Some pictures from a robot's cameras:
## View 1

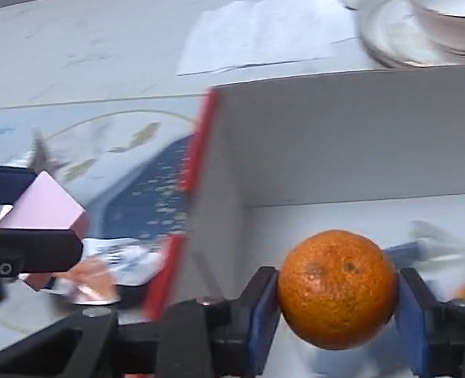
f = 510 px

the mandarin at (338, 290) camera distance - 12.7 cm
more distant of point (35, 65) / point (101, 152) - Point (35, 65)
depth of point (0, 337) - 35.9 cm
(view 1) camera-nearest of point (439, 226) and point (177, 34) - Point (439, 226)
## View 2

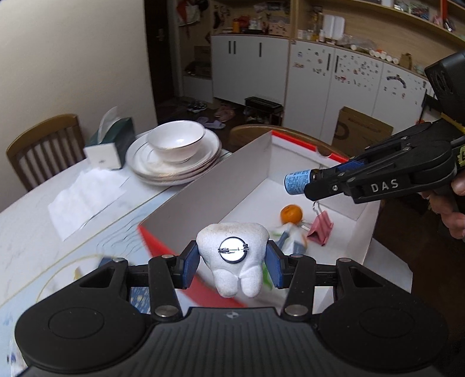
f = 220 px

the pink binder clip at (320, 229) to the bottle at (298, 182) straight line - 14.8 cm
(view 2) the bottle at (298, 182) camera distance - 22.0 cm
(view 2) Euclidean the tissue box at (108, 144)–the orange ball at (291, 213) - 40.2 cm
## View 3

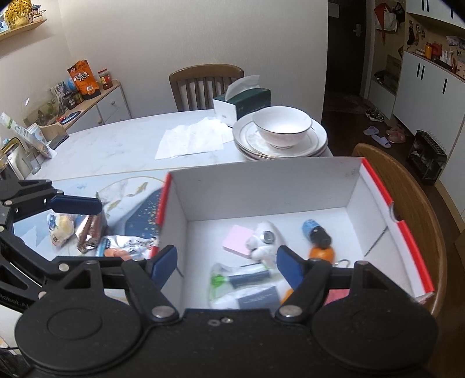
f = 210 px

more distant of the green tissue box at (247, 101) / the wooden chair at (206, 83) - The wooden chair
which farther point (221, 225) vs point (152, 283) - Point (221, 225)
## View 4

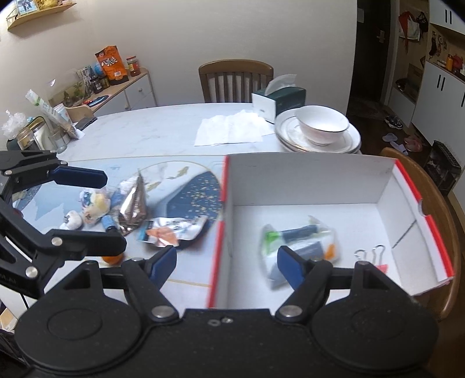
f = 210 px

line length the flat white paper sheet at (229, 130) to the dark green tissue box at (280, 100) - 16.2 cm
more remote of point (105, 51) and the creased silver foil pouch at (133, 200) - Point (105, 51)
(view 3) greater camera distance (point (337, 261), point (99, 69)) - Point (99, 69)
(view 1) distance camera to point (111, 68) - 60.3 cm
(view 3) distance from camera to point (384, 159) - 40.5 cm
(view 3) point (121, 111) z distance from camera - 122.4 cm
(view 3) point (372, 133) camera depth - 182.1 cm
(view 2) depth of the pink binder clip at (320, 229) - 32.8 cm
